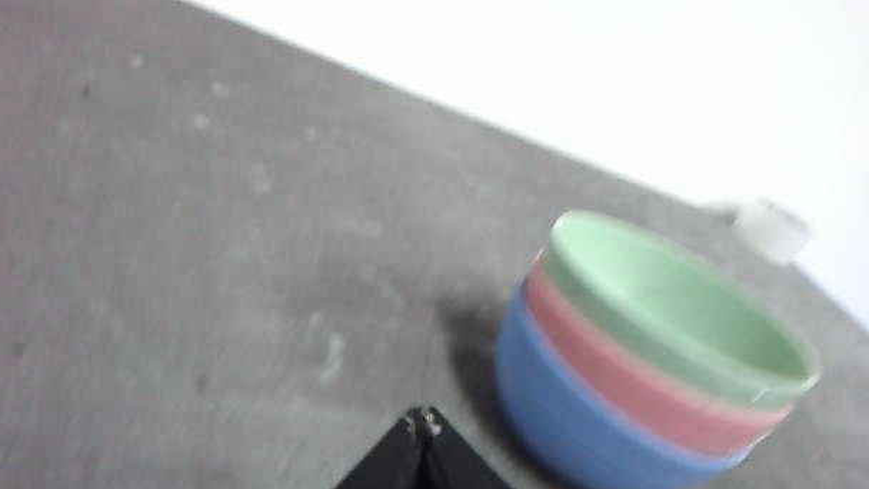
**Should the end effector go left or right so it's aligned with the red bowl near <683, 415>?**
Right

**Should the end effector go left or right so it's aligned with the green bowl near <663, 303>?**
Right

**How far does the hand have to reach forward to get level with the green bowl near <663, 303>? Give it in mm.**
280 mm

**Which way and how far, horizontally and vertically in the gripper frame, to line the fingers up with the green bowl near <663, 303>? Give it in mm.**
Right 157 mm and down 79 mm

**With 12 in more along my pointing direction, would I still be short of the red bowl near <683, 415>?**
No

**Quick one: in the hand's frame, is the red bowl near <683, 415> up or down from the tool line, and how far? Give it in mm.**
Down 79 mm

